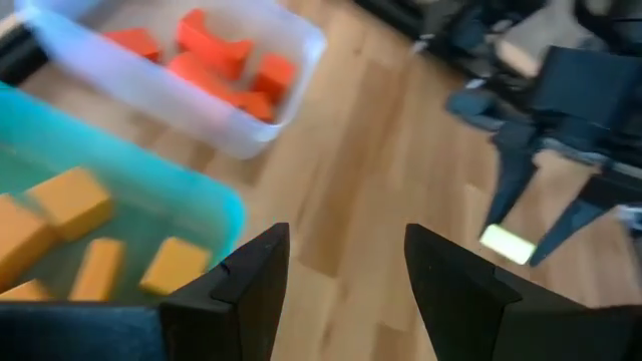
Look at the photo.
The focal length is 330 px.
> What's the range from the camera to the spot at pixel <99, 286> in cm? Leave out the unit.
17.7
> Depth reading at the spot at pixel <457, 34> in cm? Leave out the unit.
46.6
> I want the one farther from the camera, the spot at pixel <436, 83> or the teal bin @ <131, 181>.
spot at pixel <436, 83>
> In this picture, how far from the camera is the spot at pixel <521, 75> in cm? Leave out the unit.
48.7
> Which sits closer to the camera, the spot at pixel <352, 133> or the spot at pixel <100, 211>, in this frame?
spot at pixel <100, 211>
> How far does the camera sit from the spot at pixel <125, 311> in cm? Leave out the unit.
3.5
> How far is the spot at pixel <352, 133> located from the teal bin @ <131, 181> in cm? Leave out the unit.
21.4
